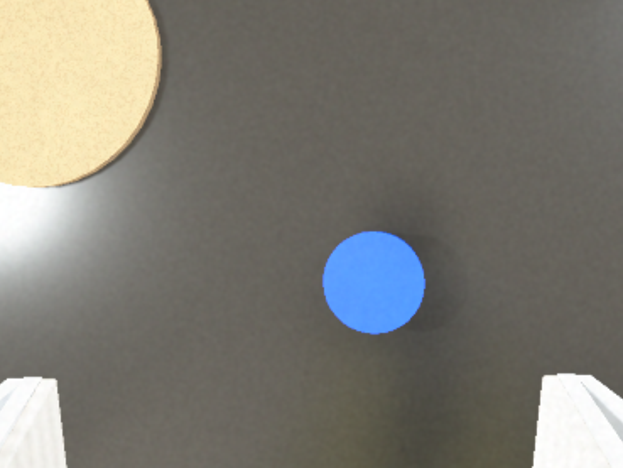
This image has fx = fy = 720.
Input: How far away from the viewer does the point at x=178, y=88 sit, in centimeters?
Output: 26.4 cm
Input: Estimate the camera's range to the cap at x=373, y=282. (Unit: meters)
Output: 0.235 m
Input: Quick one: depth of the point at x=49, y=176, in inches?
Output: 10.5 in
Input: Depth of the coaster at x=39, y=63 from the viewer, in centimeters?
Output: 26.7 cm
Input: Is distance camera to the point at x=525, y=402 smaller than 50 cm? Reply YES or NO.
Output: YES
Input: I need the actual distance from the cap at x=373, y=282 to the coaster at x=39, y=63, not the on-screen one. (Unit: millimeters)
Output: 149 mm
